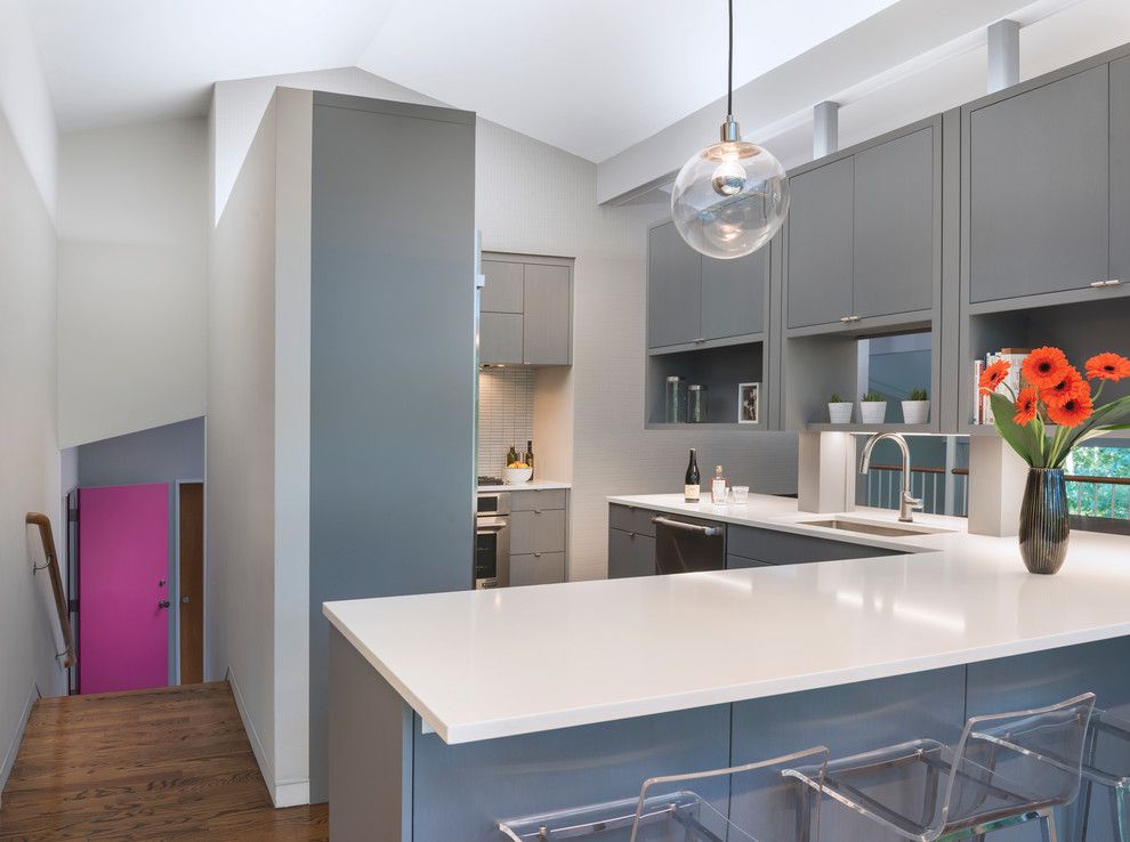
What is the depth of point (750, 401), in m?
4.58
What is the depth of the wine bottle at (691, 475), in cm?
469.5
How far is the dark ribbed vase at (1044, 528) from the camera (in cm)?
232.4
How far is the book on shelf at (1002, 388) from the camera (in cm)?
311.1
